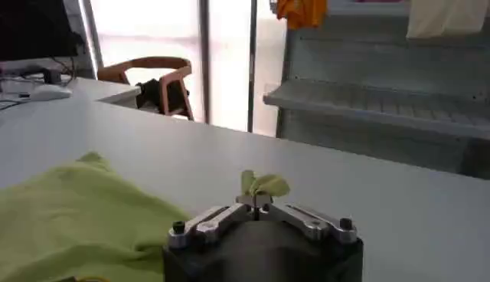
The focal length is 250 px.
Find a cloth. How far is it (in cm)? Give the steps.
Position in the image: (303, 11)
Edge pixels: (277, 14), (325, 14)
Span in the image = 325 - 277 = 48 px
Real span ≈ 17.5 cm
Distance = focal length * real span / span in the image = 250 * 17.5 / 48 = 91.1 cm
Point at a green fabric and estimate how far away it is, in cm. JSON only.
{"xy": [84, 227], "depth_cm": 31.3}
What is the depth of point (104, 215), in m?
0.333
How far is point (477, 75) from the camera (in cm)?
106.4
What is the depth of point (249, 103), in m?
1.039
